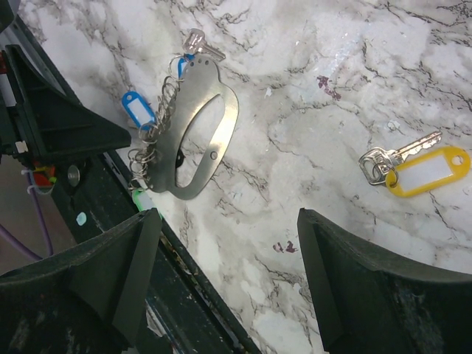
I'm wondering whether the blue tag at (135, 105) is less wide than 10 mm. No
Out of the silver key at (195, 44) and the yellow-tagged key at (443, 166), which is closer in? yellow-tagged key
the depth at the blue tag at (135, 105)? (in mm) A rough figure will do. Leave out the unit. 316
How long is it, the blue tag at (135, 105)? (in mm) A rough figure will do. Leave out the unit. 40
